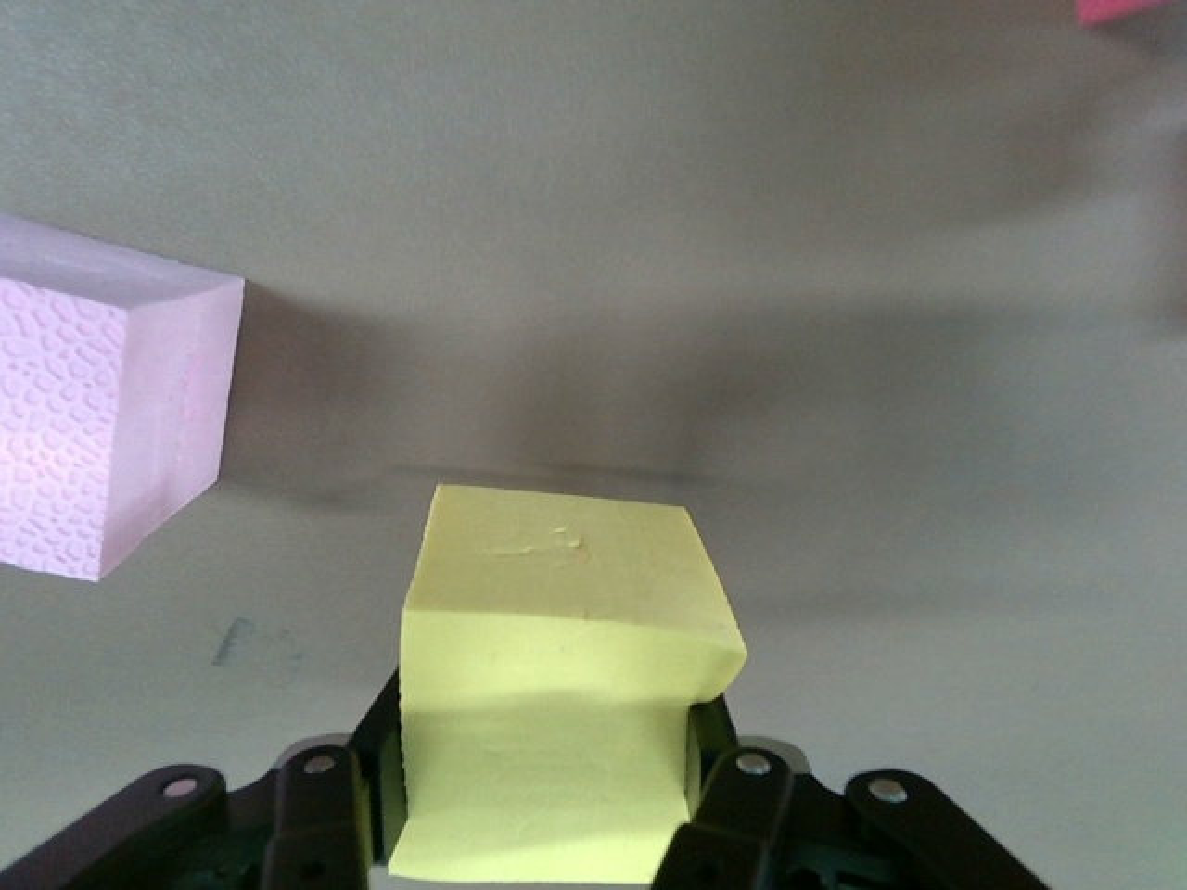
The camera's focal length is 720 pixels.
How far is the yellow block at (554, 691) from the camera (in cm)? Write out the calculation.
Actual size: about 5.1 cm
Edges: (401, 679), (691, 703)
Size in the image = sqrt((691 - 401)^2 + (703 - 679)^2) = 291 px
Distance from the camera = focal length * actual size / size in the image = 720 * 5.1 / 291 = 12.6 cm
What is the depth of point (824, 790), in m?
0.117
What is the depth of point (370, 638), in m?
0.231
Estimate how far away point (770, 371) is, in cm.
21.6
